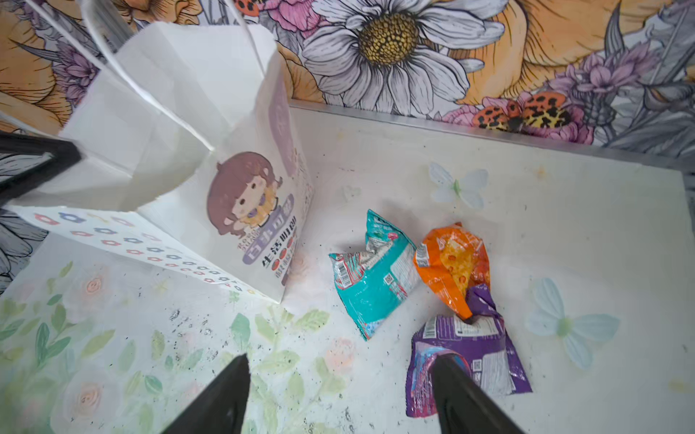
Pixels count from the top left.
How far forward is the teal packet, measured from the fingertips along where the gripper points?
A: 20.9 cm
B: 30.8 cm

A

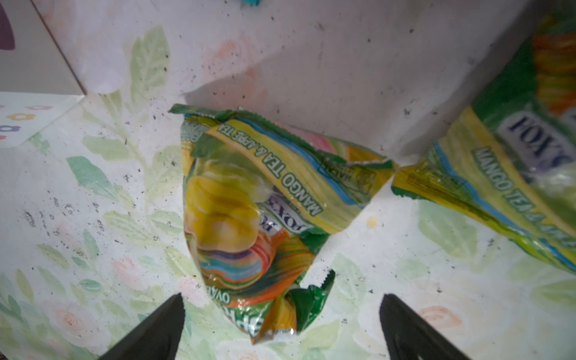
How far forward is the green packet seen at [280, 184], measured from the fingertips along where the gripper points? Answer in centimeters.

1.4 cm

